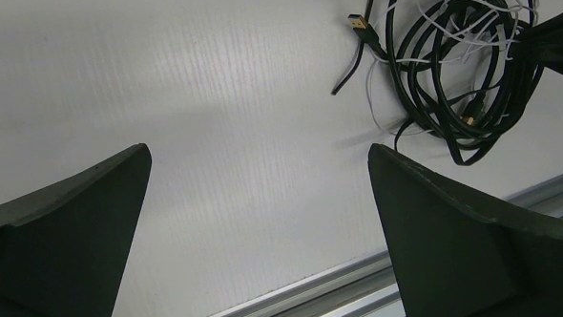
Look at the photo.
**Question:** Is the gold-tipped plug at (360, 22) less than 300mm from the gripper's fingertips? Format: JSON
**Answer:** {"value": true}

